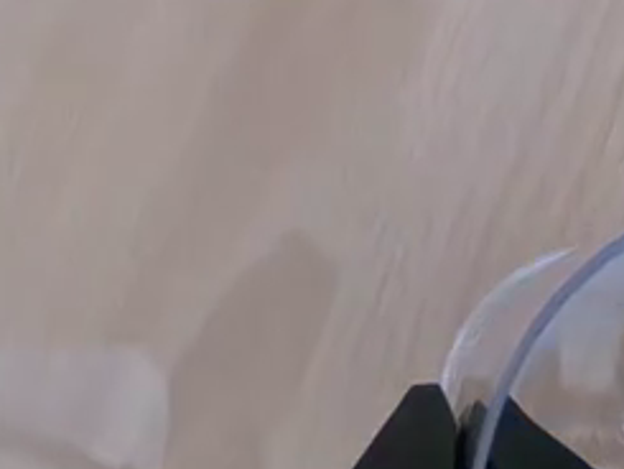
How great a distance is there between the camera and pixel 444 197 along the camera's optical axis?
173 mm

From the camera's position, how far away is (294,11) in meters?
0.178

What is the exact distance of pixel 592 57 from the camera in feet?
0.557

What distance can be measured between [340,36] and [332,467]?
92mm

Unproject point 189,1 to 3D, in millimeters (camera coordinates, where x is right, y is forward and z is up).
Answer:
(-25, 181, 49)

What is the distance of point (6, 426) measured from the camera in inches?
7.23

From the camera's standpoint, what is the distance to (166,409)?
0.589 feet

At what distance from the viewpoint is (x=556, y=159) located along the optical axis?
6.70 inches

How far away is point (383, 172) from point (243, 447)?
0.066m

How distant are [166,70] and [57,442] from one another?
84mm

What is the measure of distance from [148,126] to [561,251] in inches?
3.60

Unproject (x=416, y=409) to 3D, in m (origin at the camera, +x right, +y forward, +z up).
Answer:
(0.012, 0.093, -0.020)

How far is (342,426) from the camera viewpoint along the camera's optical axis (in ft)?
0.573

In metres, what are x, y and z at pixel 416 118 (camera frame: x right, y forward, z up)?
(0.022, 0.174, 0.024)

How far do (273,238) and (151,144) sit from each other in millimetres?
33

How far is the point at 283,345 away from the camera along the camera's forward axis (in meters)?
0.177

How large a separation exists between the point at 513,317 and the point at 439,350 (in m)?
0.017

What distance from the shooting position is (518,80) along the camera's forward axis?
17.2 centimetres
